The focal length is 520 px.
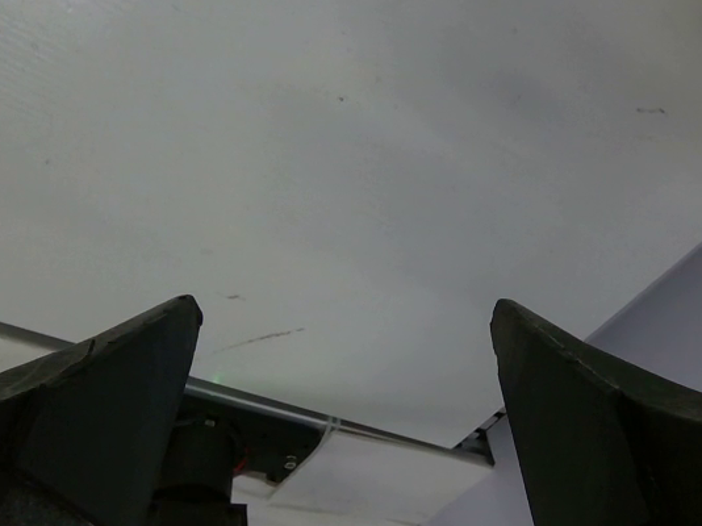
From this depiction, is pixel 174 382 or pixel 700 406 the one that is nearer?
pixel 700 406

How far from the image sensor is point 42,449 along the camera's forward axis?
80 millimetres

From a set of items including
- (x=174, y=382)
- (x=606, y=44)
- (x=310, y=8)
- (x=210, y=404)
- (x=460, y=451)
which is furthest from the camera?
(x=460, y=451)

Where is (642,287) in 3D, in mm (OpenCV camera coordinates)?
(222, 19, 388)

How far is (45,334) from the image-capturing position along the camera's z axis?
1.196 ft

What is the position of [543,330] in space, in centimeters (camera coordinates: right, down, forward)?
(4.2, 1.5, 11.2)

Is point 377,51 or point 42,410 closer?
point 42,410

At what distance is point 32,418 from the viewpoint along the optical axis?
0.255ft

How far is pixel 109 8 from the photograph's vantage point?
0.766 feet

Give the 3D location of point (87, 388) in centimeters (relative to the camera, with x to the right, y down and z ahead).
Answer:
(-4.7, 2.2, 9.2)

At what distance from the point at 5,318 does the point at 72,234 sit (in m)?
0.09

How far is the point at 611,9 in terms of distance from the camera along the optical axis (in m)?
0.25

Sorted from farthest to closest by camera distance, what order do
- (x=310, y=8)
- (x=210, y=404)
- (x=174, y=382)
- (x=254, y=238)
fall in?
(x=210, y=404), (x=254, y=238), (x=310, y=8), (x=174, y=382)

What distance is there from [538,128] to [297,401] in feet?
0.94

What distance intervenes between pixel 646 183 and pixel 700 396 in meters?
0.29

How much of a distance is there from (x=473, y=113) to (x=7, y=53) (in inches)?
9.28

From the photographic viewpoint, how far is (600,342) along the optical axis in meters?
0.44

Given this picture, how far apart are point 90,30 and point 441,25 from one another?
0.17m

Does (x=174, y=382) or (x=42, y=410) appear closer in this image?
(x=42, y=410)

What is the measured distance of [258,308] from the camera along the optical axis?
1.195 feet

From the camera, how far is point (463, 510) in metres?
0.55

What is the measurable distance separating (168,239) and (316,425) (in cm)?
22.0

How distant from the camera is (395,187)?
1.019 feet
